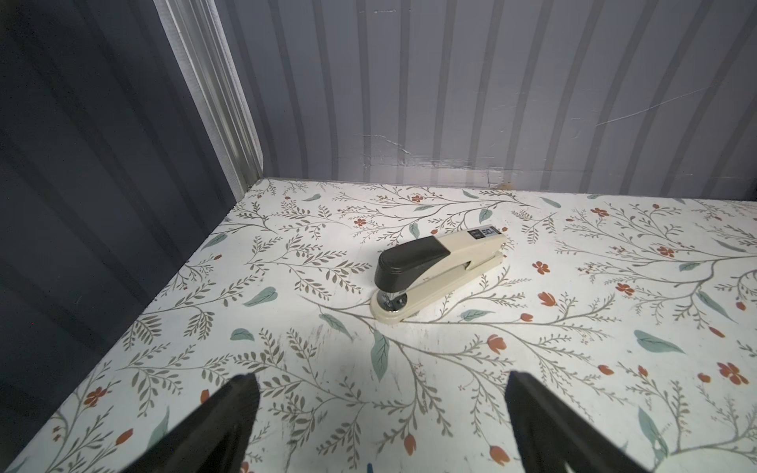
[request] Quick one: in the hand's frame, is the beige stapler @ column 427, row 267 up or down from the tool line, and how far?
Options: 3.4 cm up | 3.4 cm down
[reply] 3.4 cm down
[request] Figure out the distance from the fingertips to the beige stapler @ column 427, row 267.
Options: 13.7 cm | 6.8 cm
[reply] 13.7 cm
